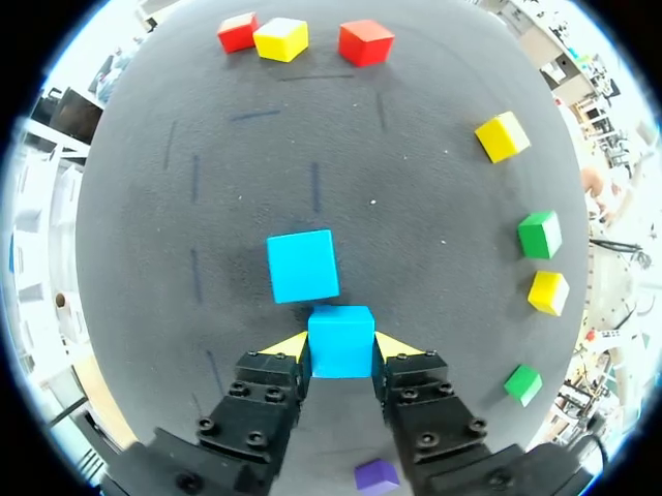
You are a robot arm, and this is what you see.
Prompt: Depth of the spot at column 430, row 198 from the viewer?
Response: Close to 130 mm.

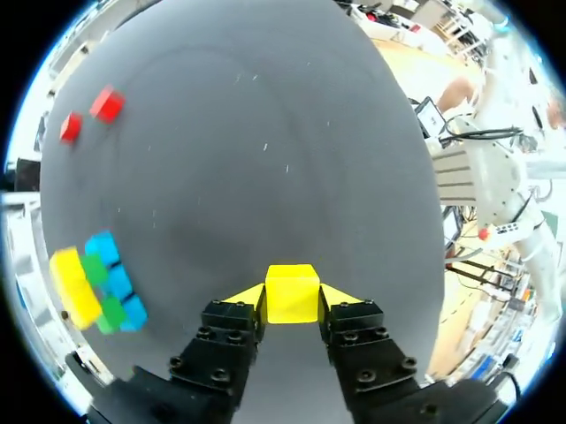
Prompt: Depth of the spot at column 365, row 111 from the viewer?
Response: Close to 158 mm.

